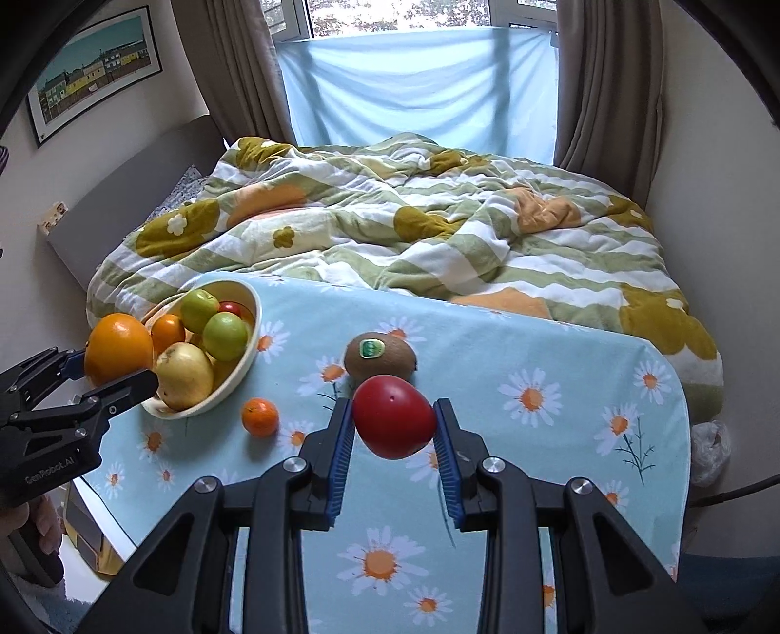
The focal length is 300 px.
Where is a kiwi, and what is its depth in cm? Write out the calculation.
Location: (372, 353)
Edge pixels: (344, 358), (415, 355)
Span in pixels = sqrt((415 - 344)**2 + (358 - 355)**2) = 71 px
Real span ~ 6.4 cm
Depth = focal length * real span / span in pixels = 300 * 6.4 / 71 = 27.0 cm
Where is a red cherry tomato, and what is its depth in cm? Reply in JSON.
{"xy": [394, 419], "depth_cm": 10.3}
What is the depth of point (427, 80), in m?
0.981
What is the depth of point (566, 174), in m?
0.878
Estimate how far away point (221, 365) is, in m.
0.304
